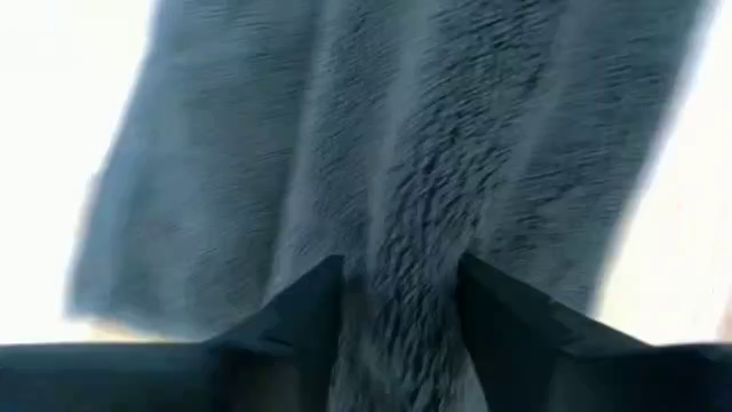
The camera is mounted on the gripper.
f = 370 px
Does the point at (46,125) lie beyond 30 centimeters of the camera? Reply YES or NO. NO
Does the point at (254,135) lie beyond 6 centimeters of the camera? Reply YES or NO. YES
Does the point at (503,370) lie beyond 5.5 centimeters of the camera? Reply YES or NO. YES
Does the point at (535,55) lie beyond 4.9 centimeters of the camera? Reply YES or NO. YES
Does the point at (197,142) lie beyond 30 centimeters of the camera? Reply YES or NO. NO
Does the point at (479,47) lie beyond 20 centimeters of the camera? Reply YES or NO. NO
